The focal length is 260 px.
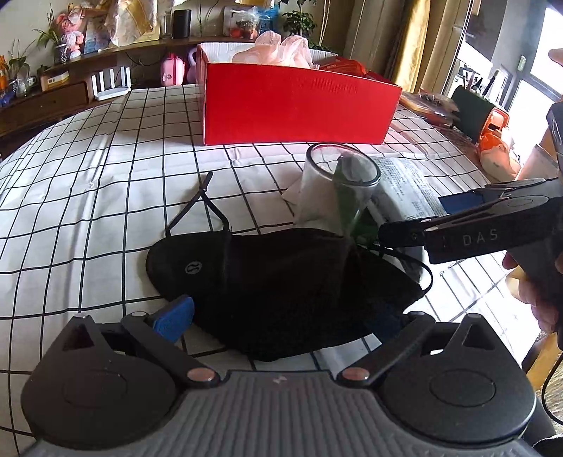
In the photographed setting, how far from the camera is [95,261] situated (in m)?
0.172

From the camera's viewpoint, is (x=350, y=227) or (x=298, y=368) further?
(x=350, y=227)

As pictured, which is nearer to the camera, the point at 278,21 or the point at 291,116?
the point at 291,116

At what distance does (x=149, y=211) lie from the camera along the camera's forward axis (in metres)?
0.217

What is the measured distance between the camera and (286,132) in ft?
1.066

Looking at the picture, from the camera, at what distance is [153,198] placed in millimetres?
229

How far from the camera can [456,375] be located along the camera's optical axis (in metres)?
0.050

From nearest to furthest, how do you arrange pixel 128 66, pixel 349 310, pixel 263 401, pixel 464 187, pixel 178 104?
pixel 263 401
pixel 349 310
pixel 464 187
pixel 178 104
pixel 128 66

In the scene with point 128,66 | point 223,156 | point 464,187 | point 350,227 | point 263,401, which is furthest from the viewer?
point 128,66

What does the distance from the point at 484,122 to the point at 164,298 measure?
2.570 ft

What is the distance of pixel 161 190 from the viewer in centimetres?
23.8

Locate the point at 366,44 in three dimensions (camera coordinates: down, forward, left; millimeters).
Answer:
(-1301, 1389, -604)

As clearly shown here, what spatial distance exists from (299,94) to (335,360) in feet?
0.923

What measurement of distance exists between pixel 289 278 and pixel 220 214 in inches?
4.02

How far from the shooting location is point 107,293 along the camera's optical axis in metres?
0.158

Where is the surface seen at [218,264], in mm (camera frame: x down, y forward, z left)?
(21, 174, 41)

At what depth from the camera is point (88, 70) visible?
1.065 metres

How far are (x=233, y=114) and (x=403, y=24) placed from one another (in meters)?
1.738

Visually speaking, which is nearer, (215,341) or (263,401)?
(263,401)

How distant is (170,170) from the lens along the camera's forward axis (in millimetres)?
262

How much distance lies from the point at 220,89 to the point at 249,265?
0.202 m

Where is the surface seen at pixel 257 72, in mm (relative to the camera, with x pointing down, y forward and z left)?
(-175, 248, 23)

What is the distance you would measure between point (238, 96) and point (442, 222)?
244 millimetres
